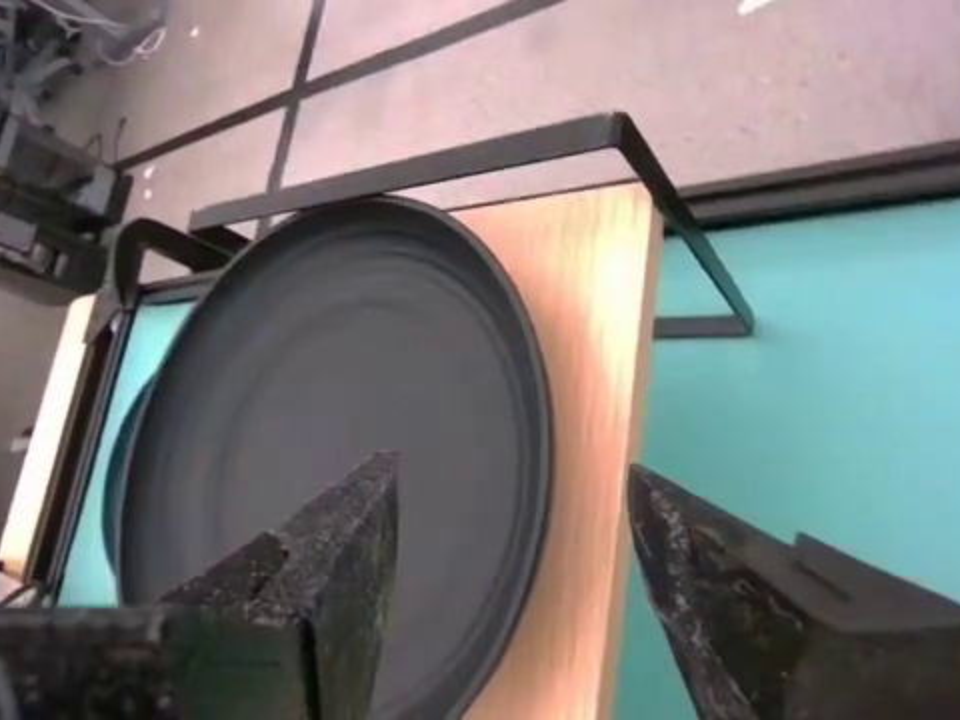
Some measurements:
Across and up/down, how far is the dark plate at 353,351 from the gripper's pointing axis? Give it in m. left: 0.044, down: 0.026
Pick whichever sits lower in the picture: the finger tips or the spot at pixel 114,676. the spot at pixel 114,676
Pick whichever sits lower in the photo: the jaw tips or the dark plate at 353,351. the jaw tips
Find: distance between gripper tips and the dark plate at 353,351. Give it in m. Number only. 0.145
